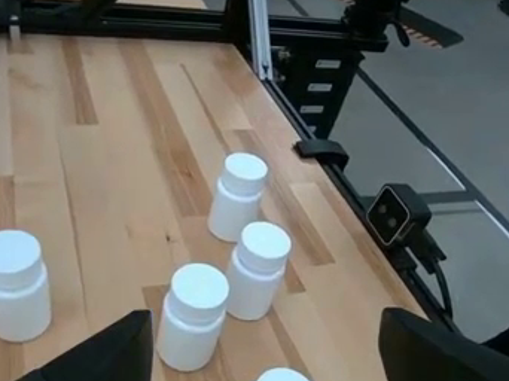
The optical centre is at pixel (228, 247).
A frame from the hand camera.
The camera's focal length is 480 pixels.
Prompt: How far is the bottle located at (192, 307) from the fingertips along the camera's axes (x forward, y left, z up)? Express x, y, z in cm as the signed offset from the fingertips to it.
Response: (17.5, 3.1, -1.6)

